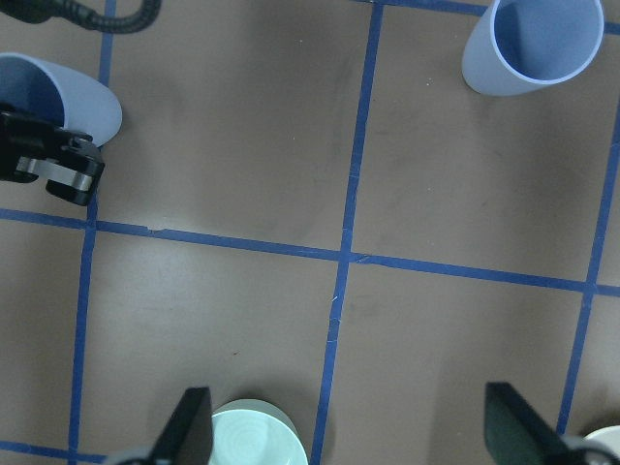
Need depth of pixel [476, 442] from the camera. about 44.8cm
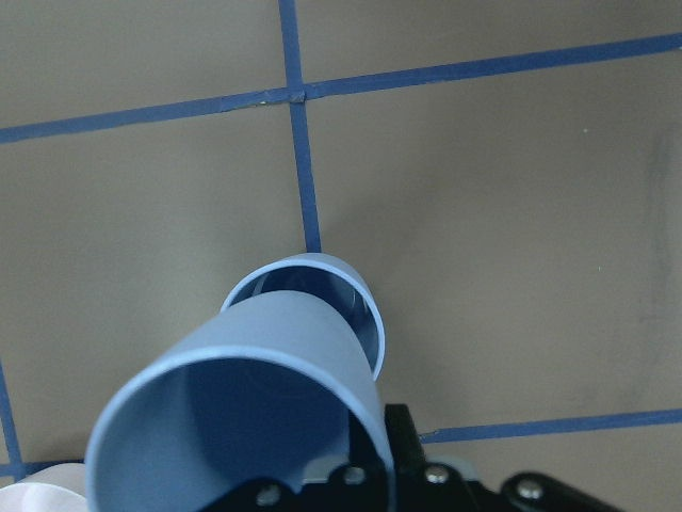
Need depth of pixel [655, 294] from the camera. about 31.7cm
